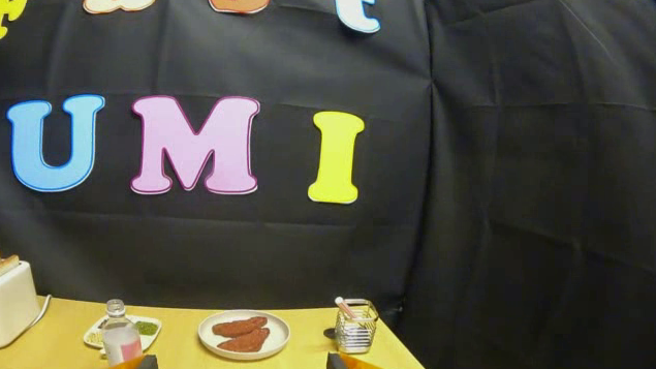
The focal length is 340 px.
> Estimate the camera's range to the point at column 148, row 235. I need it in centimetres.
81.7 cm
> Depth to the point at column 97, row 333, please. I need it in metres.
0.513 m
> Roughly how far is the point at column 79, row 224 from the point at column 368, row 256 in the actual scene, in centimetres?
88.6 cm
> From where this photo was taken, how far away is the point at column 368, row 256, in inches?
41.8 in
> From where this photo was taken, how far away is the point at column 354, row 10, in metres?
1.012 m
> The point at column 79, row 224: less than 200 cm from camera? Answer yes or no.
yes
